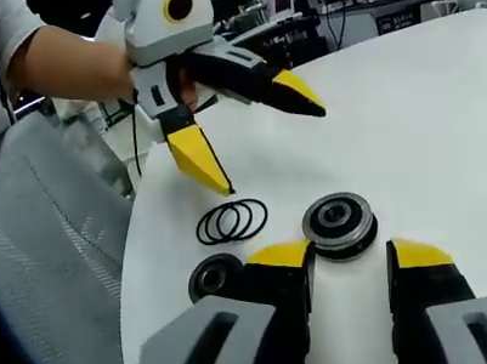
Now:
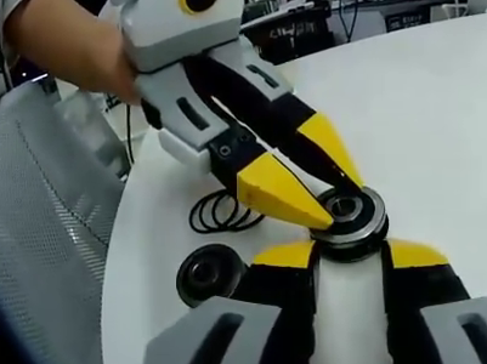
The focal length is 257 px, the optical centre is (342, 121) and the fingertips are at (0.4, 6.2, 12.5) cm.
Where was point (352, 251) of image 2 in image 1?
[345, 251]
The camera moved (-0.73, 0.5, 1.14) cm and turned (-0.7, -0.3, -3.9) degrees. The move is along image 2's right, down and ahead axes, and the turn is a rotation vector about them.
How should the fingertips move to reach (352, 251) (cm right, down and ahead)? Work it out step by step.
In image 1: (345, 251)
Lens distortion: too large to triangulate
Depth by eye ≈ 11.4 cm
Right of the camera ≈ 0.5 cm
Down from the camera ≈ 6.3 cm
Offset = (right, down, depth) - fingertips = (0.5, 6.3, 11.4) - (0.4, 6.2, 12.5) = (0.1, 0.1, -1.1) cm
Between the fingers? yes
